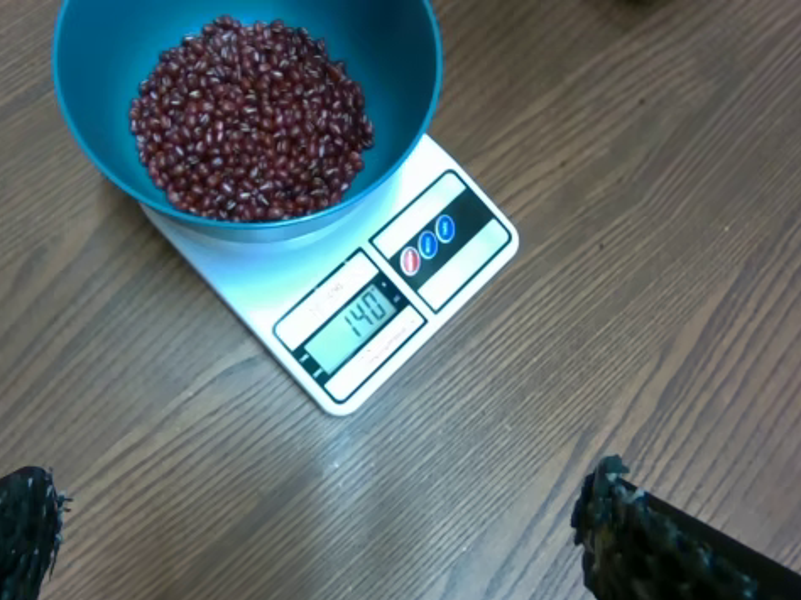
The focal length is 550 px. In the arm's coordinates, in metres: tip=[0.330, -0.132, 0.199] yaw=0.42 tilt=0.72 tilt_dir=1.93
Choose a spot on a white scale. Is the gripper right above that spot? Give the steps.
White scale: at (345, 294)
Where the gripper would land: (303, 470)
Error right in the image ≈ 0.021 m
Error up in the image ≈ 0.093 m
Image right, in the arm's axes = (cos(yaw), sin(yaw)) = (cos(0.42), sin(0.42)) = (0.913, 0.408)
Image up, in the arm's axes = (-sin(yaw), cos(yaw)) = (-0.408, 0.913)
Move = error right × image right + error up × image up = 0.021 × (0.913, 0.408) + 0.093 × (-0.408, 0.913) = (-0.019, 0.093) m
Target = tip + move = (0.330, -0.132) + (-0.019, 0.093) = (0.311, -0.039) m
Distance to move = √((-0.019)² + 0.093²) = 0.095 m
Lined up (within 0.02 m)? 0.095 ≥ 0.02, so no
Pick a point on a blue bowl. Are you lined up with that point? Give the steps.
Blue bowl: at (112, 34)
Where the gripper would land: (303, 470)
Error right in the image ≈ -0.098 m
Error up in the image ≈ 0.203 m
Image right, in the arm's axes = (cos(yaw), sin(yaw)) = (cos(0.42), sin(0.42)) = (0.913, 0.408)
Image up, in the arm's axes = (-sin(yaw), cos(yaw)) = (-0.408, 0.913)
Move = error right × image right + error up × image up = -0.098 × (0.913, 0.408) + 0.203 × (-0.408, 0.913) = (-0.172, 0.145) m
Target = tip + move = (0.330, -0.132) + (-0.172, 0.145) = (0.158, 0.013) m
Distance to move = √((-0.172)² + 0.145²) = 0.225 m
Lined up (within 0.02 m)? 0.225 ≥ 0.02, so no
